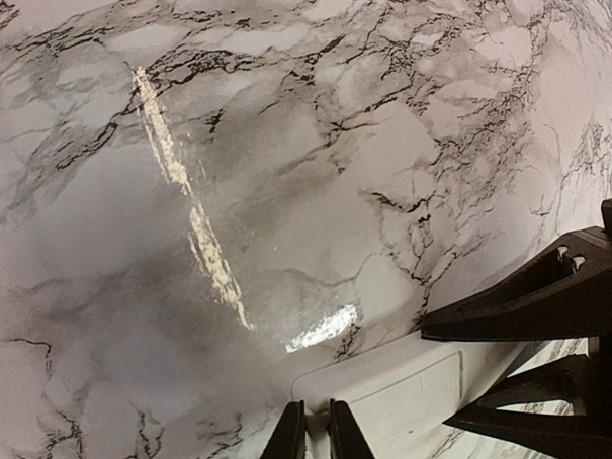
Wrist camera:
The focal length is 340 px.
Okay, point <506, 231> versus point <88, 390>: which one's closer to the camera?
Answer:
Point <88, 390>
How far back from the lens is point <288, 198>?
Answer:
105 mm
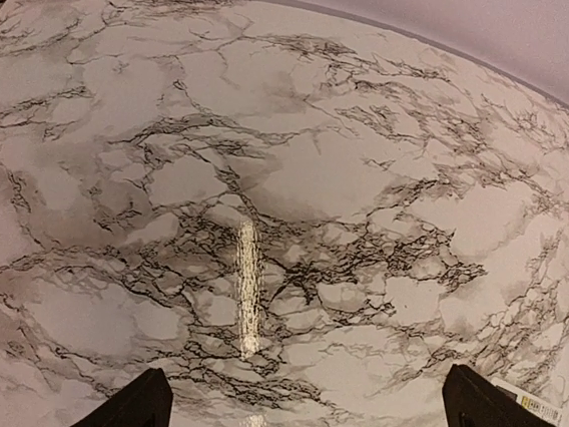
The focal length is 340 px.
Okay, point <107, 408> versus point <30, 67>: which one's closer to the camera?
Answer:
Point <107, 408>
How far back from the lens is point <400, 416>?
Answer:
223 mm
